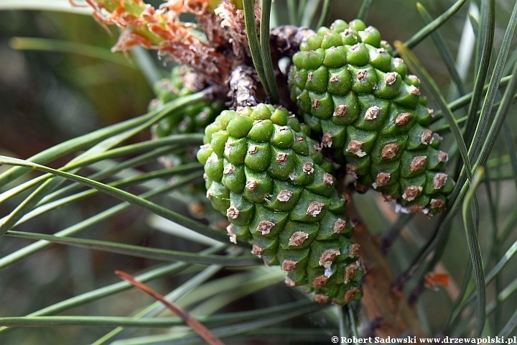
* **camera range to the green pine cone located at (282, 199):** 112 mm
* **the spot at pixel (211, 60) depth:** 129 mm
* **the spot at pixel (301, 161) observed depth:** 113 mm
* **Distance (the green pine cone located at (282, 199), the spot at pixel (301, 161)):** 7 mm
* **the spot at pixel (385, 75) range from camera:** 114 mm
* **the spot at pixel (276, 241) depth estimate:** 115 mm
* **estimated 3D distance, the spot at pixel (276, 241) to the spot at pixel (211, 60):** 37 mm
